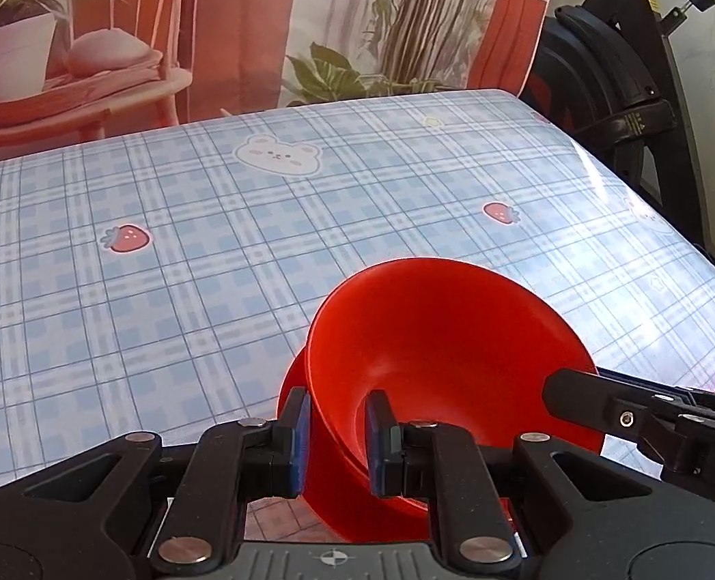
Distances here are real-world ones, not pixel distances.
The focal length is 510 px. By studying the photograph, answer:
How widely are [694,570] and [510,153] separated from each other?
1.517ft

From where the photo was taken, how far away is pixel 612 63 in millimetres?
718

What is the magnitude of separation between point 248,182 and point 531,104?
0.737 m

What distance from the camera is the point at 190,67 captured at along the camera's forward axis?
0.531m

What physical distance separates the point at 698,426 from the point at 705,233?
2.359 feet

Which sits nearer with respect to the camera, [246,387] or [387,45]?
[246,387]

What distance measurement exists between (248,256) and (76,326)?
114 mm

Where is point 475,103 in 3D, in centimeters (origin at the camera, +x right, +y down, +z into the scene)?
(13.5, -20.9, 53.2)

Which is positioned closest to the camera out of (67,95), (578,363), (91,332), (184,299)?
(578,363)

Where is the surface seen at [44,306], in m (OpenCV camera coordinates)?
(-0.178, 0.011, 0.249)

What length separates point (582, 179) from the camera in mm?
463

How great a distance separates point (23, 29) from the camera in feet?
1.226

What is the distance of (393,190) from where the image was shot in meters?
0.384

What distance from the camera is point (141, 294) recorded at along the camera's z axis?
0.889 ft

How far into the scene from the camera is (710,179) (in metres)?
0.890

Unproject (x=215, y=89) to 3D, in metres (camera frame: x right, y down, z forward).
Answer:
(-0.174, -0.248, 0.573)

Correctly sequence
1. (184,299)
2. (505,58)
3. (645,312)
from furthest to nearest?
(505,58) > (645,312) > (184,299)

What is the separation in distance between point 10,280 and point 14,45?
30.4 cm

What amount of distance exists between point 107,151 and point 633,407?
391 mm

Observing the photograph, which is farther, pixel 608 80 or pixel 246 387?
pixel 608 80

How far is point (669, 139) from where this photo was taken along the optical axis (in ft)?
2.285

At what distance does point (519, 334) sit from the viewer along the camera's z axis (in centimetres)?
19.9
